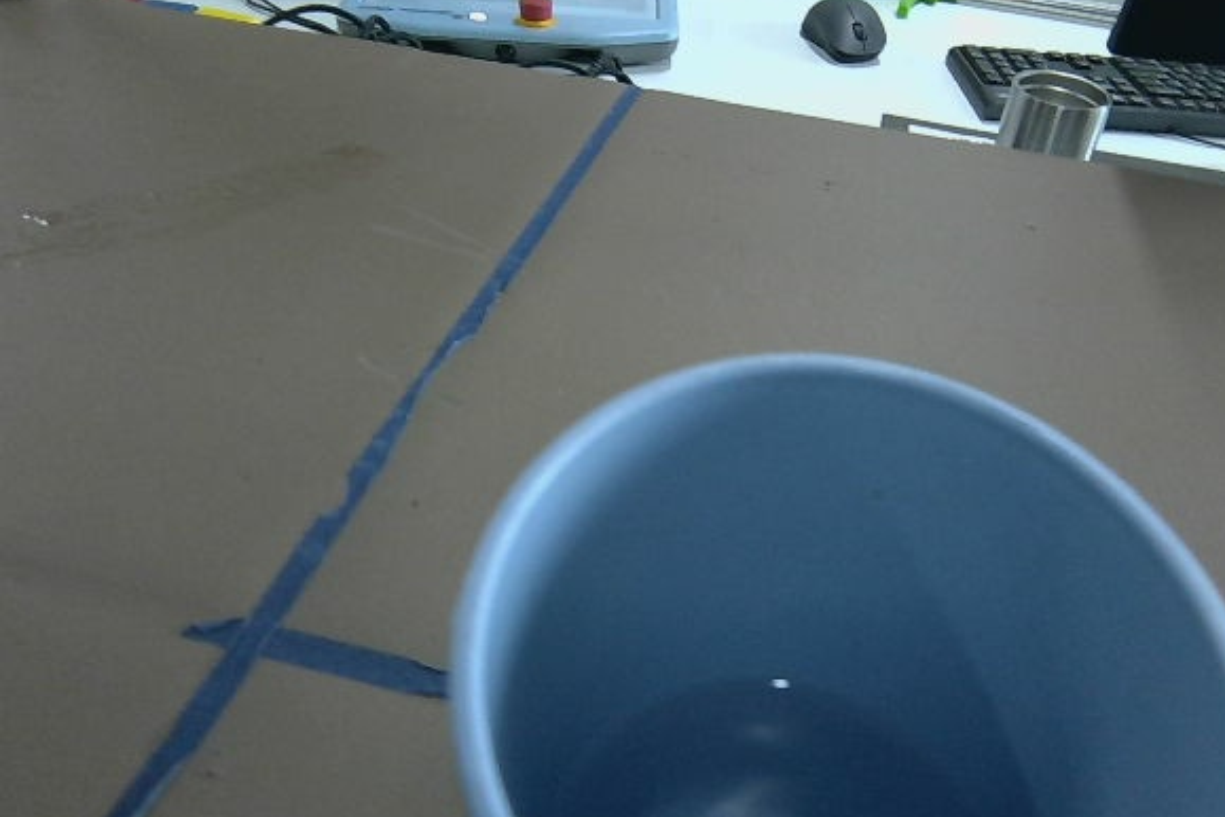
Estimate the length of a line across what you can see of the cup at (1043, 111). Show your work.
Real size ≈ 5.5 cm
Edge pixels: (1008, 103), (1103, 125)
Size in the image = √((1103 - 1008)² + (125 - 103)²) = 98 px
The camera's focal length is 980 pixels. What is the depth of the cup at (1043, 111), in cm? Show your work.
Distance = focal length × real size / size in the image = 980 × 5.5 / 98 = 55.0 cm
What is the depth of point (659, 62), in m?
0.864
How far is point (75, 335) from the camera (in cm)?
35.7
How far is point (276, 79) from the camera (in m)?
0.546
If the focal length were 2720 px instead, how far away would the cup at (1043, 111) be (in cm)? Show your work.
Distance = focal length × real size / size in the image = 2720 × 5.5 / 98 = 152.7 cm
